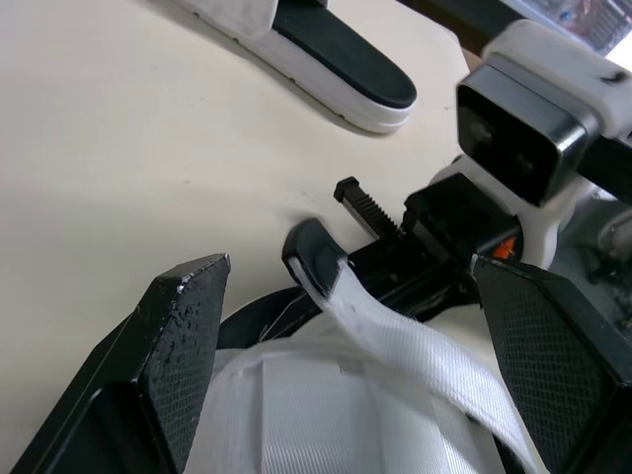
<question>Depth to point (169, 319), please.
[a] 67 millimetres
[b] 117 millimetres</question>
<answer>a</answer>
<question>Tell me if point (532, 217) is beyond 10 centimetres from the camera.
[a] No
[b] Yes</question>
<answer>b</answer>
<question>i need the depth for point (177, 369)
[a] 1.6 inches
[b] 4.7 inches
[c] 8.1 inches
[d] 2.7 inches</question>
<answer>d</answer>
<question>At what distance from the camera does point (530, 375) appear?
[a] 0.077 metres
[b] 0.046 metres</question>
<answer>a</answer>
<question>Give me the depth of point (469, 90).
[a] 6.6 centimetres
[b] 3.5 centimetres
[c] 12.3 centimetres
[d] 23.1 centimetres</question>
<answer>c</answer>
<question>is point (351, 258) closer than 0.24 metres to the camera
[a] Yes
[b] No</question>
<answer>a</answer>
